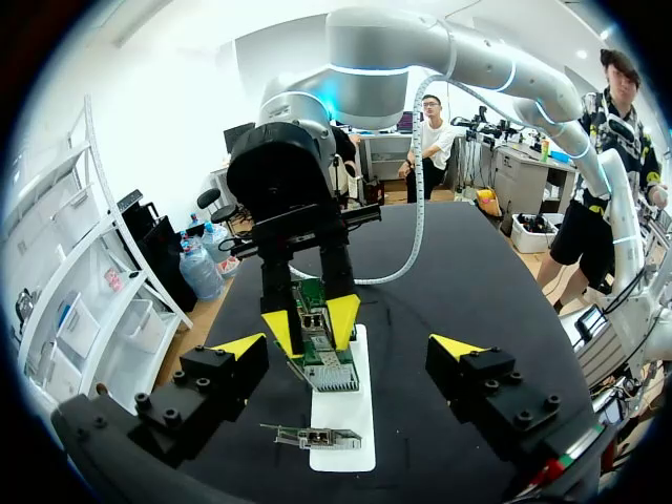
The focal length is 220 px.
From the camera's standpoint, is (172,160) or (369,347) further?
(172,160)

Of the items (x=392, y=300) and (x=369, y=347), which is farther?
(x=392, y=300)

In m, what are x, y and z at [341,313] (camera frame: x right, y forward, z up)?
(-0.003, 0.150, -0.039)

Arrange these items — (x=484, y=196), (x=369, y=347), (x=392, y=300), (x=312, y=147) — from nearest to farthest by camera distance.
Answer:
(x=312, y=147) → (x=369, y=347) → (x=392, y=300) → (x=484, y=196)

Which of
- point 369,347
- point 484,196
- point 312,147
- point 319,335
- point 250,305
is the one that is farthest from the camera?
point 484,196

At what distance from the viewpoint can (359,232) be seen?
568mm

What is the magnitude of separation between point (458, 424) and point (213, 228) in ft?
6.149

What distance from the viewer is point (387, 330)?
336 millimetres

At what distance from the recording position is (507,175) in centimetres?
144.9

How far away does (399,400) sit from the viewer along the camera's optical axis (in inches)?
9.56

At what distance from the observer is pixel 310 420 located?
0.232 metres

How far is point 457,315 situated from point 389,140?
258.3 centimetres

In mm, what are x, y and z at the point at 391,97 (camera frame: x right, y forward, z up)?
(46, 182, 165)

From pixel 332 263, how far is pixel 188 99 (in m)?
2.869

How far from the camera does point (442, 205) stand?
633 millimetres

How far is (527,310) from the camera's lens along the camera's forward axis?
0.987ft

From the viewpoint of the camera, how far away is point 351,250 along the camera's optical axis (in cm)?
51.3

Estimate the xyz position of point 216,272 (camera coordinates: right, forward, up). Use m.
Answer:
(-1.023, 1.532, -0.124)

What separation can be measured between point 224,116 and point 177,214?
1.659 meters

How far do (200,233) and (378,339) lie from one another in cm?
187.3

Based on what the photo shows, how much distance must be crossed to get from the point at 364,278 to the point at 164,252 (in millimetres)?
1573

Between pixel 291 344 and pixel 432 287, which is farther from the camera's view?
pixel 432 287

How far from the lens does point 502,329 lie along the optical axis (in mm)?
290
